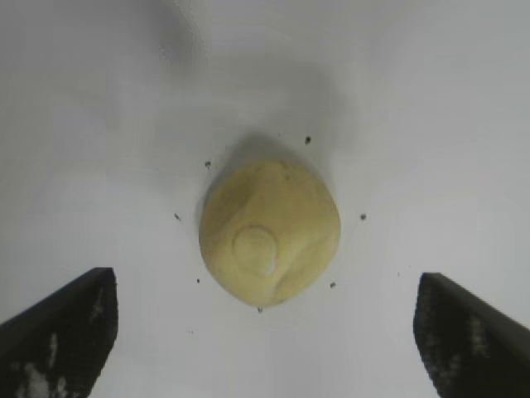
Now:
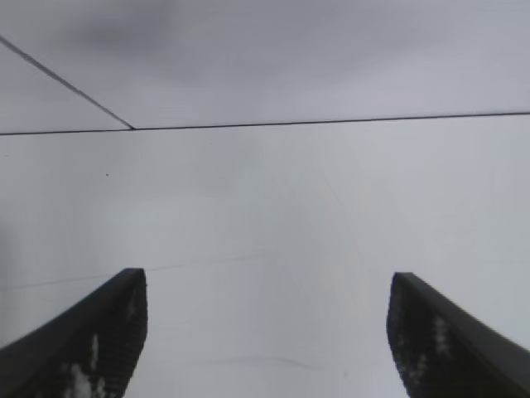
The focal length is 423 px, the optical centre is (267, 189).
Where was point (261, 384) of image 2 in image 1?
[254, 14]
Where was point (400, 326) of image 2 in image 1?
on the gripper
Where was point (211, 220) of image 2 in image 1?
out of view
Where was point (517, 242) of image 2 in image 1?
out of view
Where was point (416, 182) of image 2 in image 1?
out of view
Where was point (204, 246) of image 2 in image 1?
out of view
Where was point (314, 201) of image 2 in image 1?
out of view
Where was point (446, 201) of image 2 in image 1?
out of view
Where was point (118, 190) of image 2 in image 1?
out of view
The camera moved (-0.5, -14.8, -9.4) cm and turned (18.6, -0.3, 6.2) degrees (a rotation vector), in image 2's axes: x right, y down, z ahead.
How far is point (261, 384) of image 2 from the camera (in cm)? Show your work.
In image 1: (254, 14)
Lens distortion: small
With the camera's turn undone = (254, 14) rotated by (-18.6, 0.3, -6.2) degrees = (247, 162)
Shift in y = 162 − 384 = -222 px
Pixels from centre = 162 − 189 = -27 px
Depth = (focal length × move down − pixels from centre × move ahead) / shift = (423 × (-14.8) − (-27) × (-9.4)) / (-222) = (-6260.4 − 253.8) / (-222) = -6514.2 / (-222) = 29.3 cm
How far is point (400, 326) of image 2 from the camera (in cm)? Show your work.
In image 1: it moves with the camera, so can't triangulate
Depth by eye ≈ 11.2 cm
